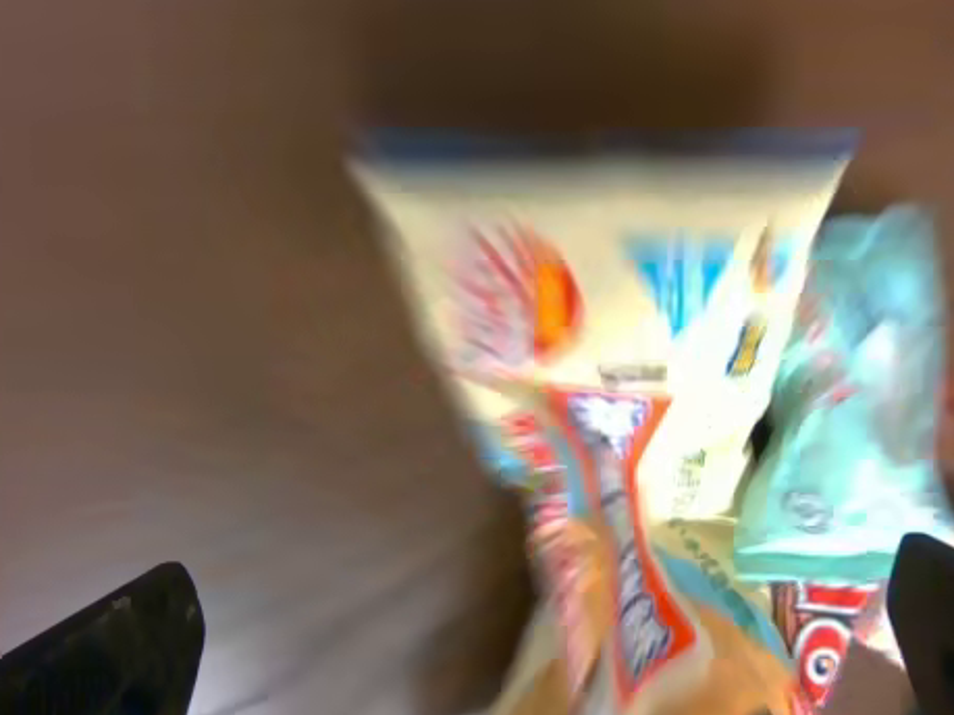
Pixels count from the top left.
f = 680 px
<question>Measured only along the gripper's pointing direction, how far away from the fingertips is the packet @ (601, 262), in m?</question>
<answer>About 0.108 metres.</answer>
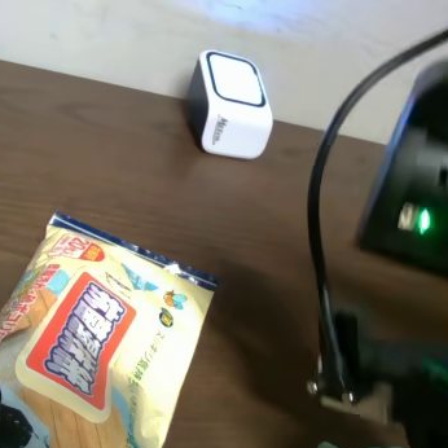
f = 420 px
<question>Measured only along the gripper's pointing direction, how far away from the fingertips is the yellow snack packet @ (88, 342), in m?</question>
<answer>About 0.103 metres.</answer>
